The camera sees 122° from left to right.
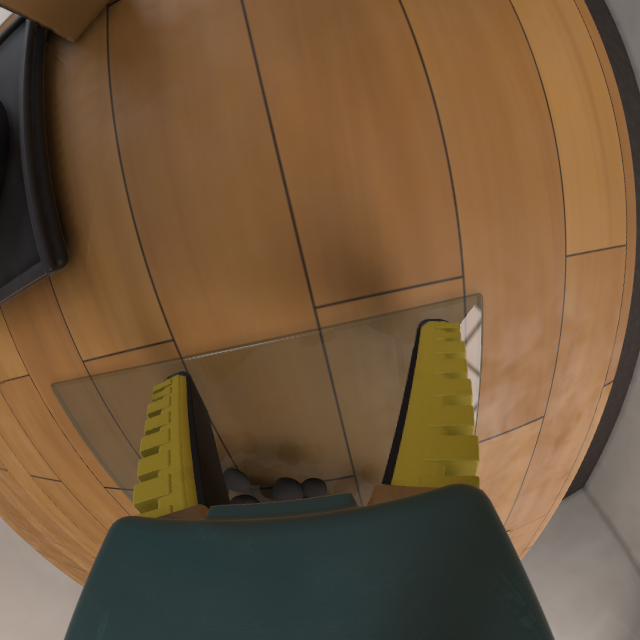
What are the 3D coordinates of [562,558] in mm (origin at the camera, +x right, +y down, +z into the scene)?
(1746, 1717, 1151)

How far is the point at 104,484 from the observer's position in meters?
0.205

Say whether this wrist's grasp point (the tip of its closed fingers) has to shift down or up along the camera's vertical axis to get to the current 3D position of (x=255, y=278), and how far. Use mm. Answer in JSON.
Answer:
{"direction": "up", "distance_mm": 45}

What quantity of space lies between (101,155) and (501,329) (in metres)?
0.247

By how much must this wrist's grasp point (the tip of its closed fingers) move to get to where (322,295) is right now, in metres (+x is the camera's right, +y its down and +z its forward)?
(0.008, -0.037, 0.008)

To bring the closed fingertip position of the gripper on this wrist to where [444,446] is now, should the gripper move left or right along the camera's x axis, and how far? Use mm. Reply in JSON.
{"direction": "right", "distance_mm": 36}

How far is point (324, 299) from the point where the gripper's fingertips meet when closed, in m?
0.038

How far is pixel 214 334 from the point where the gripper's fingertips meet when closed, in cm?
5.4

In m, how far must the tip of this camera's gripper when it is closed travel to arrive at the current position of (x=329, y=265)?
0.053

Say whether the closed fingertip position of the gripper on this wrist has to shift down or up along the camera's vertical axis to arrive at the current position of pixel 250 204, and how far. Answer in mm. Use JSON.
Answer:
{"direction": "up", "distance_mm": 79}

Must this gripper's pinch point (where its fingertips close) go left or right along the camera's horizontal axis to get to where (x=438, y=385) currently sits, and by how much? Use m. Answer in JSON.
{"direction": "right", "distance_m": 0.042}

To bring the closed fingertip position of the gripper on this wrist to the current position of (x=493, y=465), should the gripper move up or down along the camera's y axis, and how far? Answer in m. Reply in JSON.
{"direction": "down", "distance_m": 0.097}

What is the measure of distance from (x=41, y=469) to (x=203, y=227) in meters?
0.347

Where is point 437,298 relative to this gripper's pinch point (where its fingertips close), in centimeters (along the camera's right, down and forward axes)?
(6.8, -3.7, 1.1)

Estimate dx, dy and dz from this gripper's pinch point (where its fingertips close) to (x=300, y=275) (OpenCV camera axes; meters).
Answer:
(-0.002, -0.047, 0.005)

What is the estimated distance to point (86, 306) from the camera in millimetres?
143

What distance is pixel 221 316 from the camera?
5.85 inches

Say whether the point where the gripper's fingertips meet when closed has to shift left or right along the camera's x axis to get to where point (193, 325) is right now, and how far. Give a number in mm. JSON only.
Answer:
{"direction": "left", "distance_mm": 60}

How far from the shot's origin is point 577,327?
6.27 inches

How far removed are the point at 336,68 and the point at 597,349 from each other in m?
0.264
